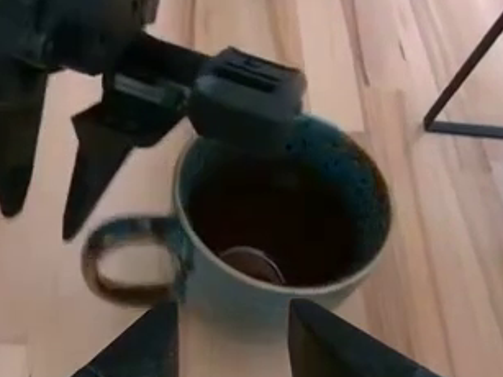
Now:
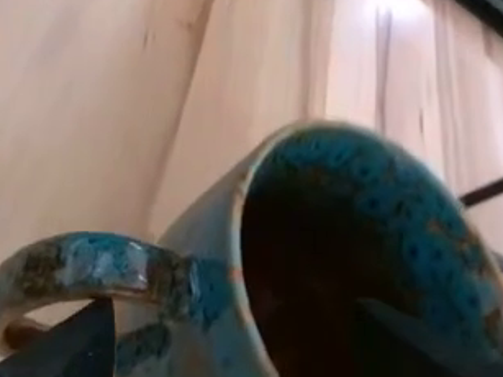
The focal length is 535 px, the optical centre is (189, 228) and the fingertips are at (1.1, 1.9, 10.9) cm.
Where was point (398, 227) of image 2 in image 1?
[310, 157]
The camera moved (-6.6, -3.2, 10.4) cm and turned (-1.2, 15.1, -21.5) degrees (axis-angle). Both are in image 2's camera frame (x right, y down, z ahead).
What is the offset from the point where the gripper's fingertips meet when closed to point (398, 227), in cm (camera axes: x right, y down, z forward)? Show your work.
Same point in image 1: (310, 157)
Lens distortion: small
Corrected for the turn = (310, 157) rotated by (1.2, -15.1, 21.5) degrees = (189, 170)
Parallax in x = 189 − 398 = -209 px
Pixels from centre = 189 − 189 = 0 px
Depth = (focal length × move right − pixels from centre × move ahead) / parallax = (535 × (-6.6) − 0 × 10.4) / (-209) = (-3531 − 0) / (-209) = -3531 / (-209) = 16.9 cm
Right of the camera = (x − centre x) × depth / focal length = (398 − 189) × 16.9 / 535 = 6.6 cm
Down from the camera = (y − centre y) × depth / focal length = (227 − 228) × 16.9 / 535 = 0.0 cm
From the fingertips = (right, down, depth) − fingertips = (6.6, 0.0, 16.9) − (1.1, 1.9, 10.9) = (5.5, -1.9, 6.0) cm
Between the fingers? no
